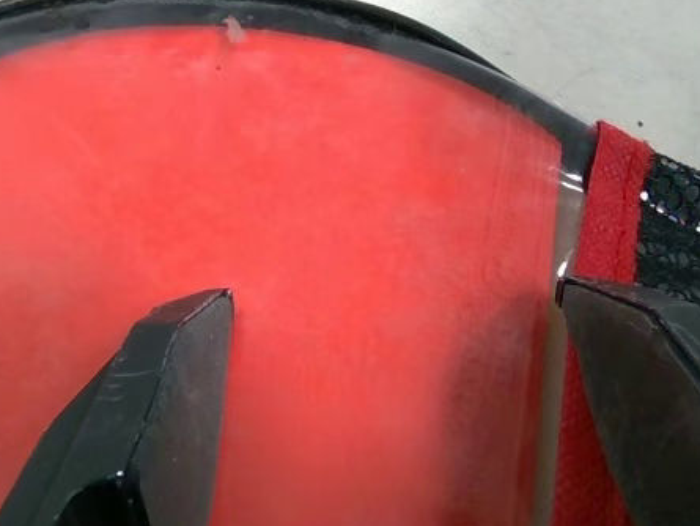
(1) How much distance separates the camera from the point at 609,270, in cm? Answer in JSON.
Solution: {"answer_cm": 11.4}
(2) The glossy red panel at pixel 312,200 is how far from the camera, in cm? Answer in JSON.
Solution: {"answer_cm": 12.1}
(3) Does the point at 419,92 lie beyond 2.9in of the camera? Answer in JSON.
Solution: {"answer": true}
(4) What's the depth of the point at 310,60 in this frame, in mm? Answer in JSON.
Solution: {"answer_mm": 138}
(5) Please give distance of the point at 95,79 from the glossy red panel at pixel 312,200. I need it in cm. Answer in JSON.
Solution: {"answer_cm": 5.5}
